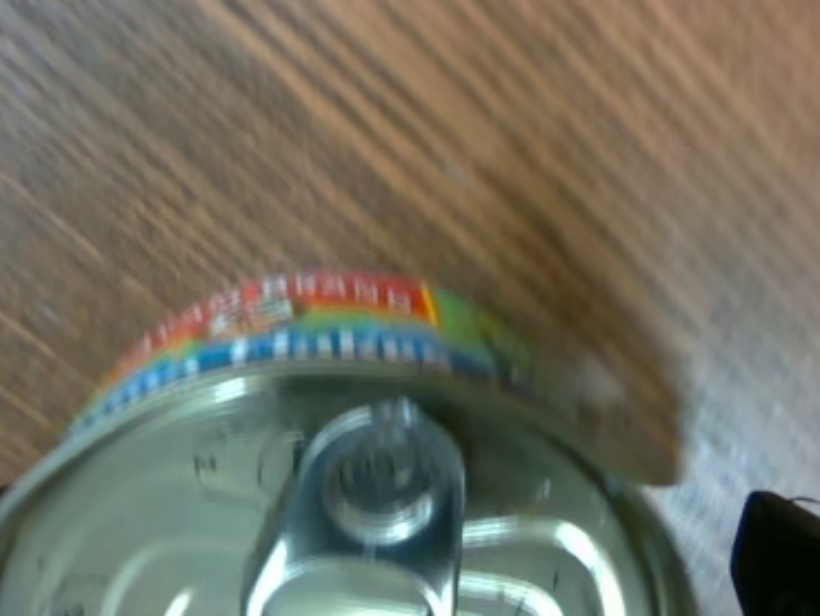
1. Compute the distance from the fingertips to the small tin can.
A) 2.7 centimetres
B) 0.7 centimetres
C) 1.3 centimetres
A) 2.7 centimetres
